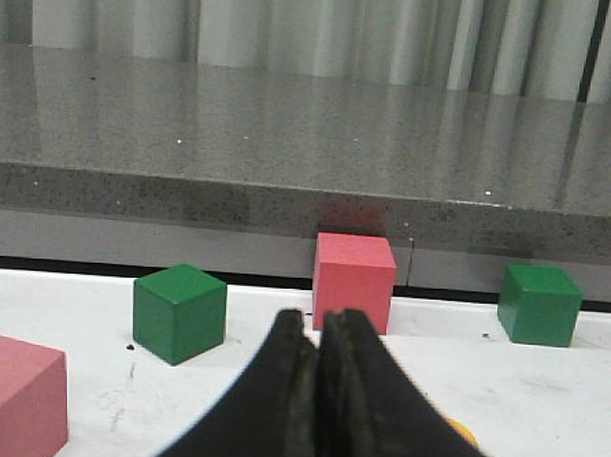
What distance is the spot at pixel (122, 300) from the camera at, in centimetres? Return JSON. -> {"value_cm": 55.8}
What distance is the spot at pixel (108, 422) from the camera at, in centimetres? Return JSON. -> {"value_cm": 41.6}
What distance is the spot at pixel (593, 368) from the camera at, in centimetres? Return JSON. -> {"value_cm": 52.1}
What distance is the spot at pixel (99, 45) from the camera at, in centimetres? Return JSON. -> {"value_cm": 116.9}
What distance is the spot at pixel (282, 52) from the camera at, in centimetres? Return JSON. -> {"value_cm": 118.0}
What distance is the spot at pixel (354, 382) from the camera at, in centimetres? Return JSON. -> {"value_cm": 9.1}
